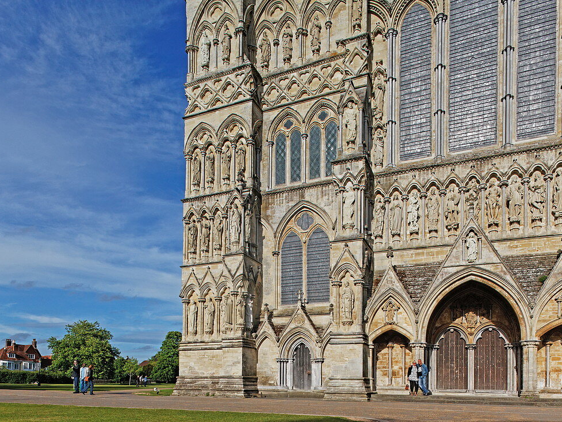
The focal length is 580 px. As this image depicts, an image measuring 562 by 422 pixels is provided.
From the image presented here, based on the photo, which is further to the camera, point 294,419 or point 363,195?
point 363,195

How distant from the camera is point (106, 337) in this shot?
6868 centimetres

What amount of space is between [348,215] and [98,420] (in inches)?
620

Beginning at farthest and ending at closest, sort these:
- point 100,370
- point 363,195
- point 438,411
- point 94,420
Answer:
point 100,370
point 363,195
point 438,411
point 94,420

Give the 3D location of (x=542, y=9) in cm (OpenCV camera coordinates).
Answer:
(1116, -860, 2456)

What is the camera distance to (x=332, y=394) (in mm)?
23270

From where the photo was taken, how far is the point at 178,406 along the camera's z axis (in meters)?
17.4

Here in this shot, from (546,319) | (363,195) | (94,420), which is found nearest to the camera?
(94,420)

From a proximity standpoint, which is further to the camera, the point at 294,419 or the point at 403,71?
the point at 403,71

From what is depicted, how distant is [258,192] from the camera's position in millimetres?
28819

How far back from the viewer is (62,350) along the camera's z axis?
65.8m

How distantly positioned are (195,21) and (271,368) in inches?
739

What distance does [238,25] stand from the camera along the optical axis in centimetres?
2987

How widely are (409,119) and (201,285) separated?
12.6 m

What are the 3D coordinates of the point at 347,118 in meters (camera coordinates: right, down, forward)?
(3.02, -4.20, 26.30)

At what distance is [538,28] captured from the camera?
24.5m

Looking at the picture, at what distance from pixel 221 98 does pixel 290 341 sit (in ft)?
41.9

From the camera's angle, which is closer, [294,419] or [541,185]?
[294,419]

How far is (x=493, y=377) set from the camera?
23.0 meters

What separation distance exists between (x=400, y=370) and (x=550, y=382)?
579cm

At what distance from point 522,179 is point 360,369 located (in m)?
10.1

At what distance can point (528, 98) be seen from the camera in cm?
2418

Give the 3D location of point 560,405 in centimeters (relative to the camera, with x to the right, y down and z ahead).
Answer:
(954, 661, 1960)
